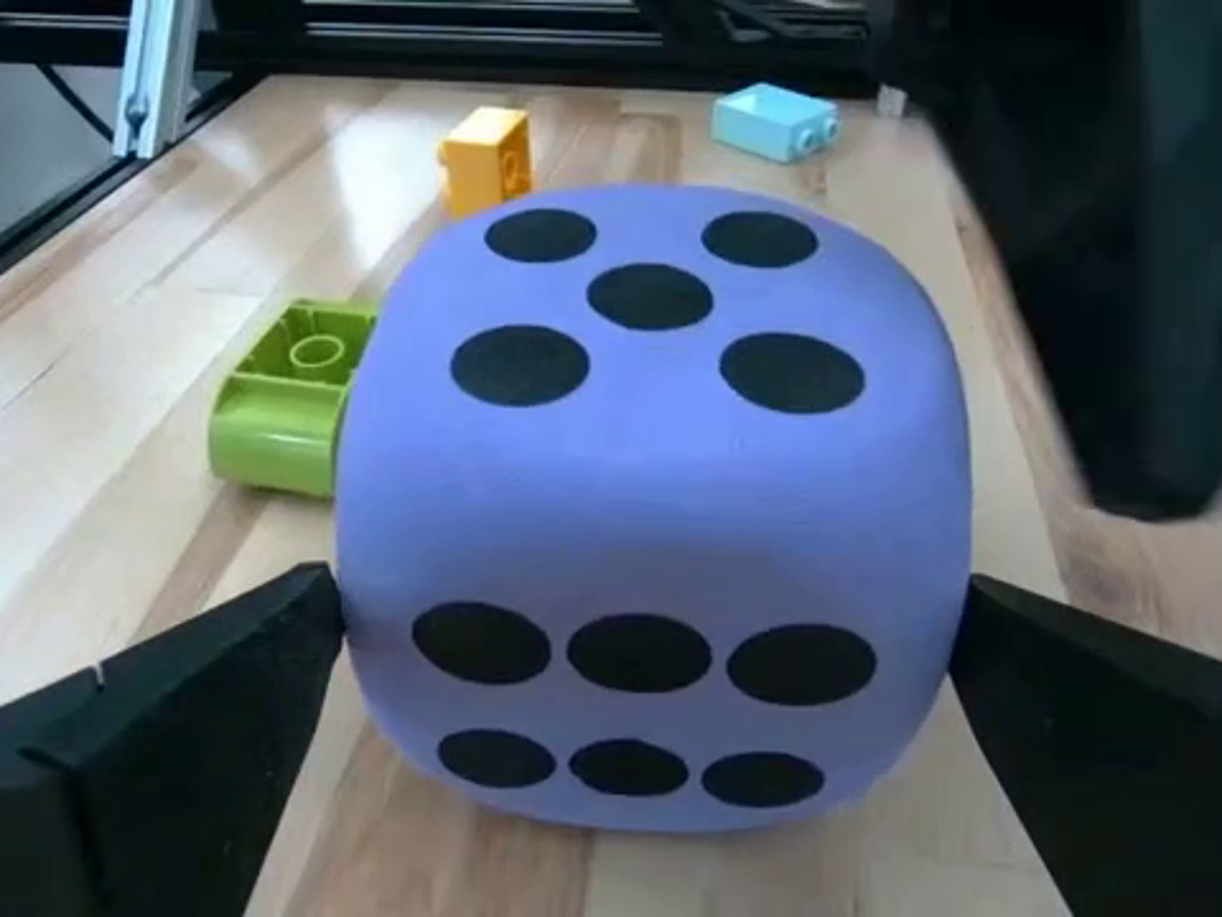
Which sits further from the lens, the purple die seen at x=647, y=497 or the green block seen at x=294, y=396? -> The green block.
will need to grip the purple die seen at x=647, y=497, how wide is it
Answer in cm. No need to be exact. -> Around 8 centimeters.
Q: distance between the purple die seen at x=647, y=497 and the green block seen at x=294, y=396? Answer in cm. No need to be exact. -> Around 13 centimeters.
